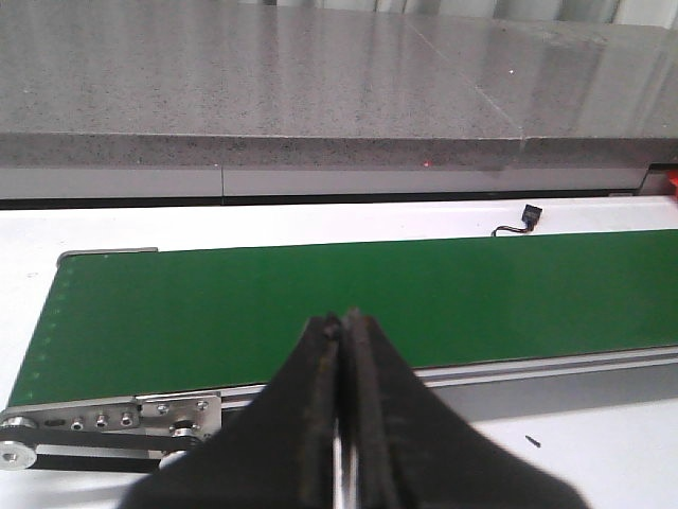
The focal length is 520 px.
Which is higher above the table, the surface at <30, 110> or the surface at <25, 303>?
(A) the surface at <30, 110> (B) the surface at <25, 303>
A
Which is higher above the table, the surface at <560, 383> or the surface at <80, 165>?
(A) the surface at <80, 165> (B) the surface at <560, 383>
A
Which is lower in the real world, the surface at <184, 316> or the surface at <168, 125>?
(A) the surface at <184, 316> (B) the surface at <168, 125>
A
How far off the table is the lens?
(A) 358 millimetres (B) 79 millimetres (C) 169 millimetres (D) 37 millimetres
A
